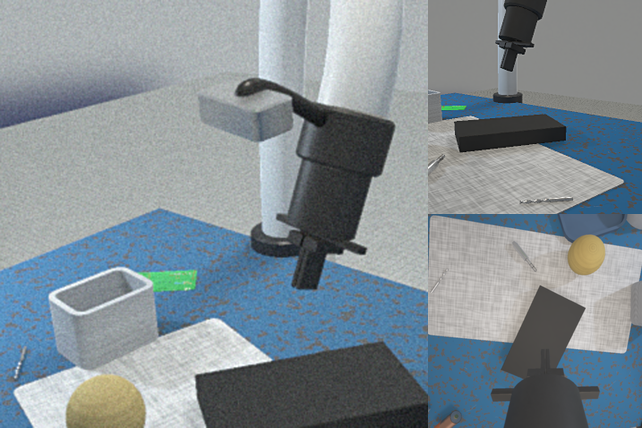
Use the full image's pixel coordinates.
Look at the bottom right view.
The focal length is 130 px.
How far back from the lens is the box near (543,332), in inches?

Estimated at 9.8 in.

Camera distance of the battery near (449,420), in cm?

27.7 cm.

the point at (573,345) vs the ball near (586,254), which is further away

The point at (573,345) is farther.

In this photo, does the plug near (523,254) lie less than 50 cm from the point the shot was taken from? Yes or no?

Yes.

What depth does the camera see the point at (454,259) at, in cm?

I'd estimate 26.8 cm.

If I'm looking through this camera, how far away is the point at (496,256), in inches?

Around 10.4 in.

